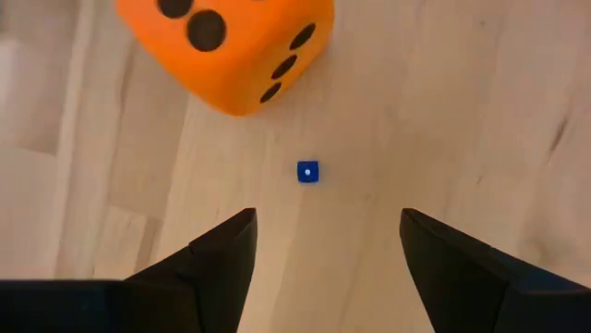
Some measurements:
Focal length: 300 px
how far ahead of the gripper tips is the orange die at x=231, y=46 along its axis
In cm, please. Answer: 3.9 cm.
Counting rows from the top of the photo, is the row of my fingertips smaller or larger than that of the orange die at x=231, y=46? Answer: Larger.
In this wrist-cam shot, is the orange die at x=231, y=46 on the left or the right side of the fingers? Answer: Left.
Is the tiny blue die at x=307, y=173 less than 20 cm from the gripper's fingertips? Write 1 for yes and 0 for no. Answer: 1
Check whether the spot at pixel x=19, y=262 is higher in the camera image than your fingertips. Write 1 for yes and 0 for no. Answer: 0.
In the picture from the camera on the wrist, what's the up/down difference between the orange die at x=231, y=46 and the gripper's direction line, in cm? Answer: 6.1 cm up.
